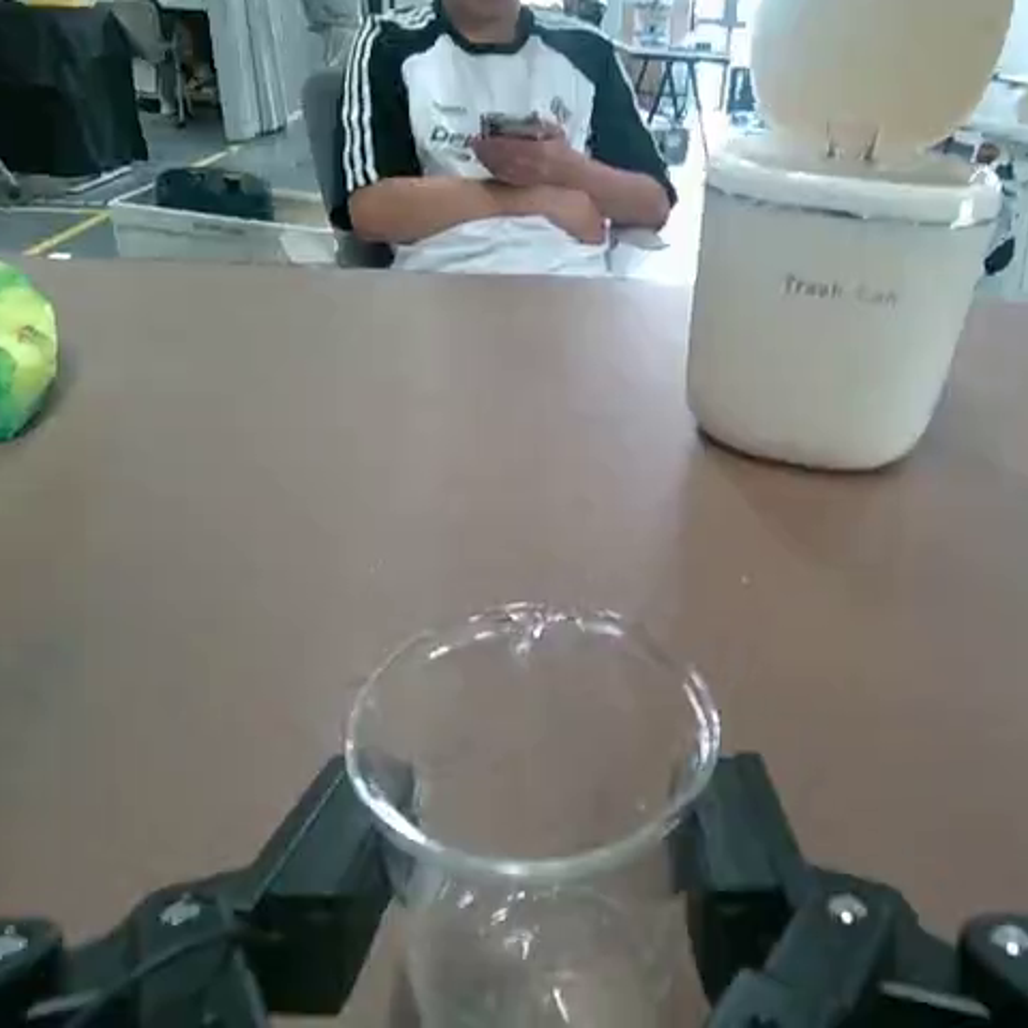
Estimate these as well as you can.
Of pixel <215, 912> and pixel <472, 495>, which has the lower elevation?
pixel <472, 495>
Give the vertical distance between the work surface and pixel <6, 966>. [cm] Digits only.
10.0
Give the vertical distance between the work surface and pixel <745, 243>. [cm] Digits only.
10.4
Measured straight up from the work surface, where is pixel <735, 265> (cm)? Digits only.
9.4
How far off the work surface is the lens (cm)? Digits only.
19.0
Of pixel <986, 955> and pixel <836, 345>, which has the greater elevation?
pixel <986, 955>
